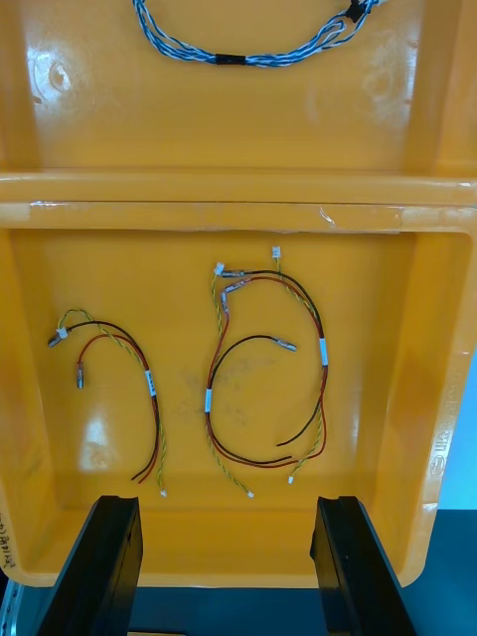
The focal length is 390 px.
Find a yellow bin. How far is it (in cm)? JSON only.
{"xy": [113, 175], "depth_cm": 21.5}
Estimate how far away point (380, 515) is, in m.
0.35
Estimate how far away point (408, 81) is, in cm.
25.5
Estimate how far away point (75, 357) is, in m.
0.32
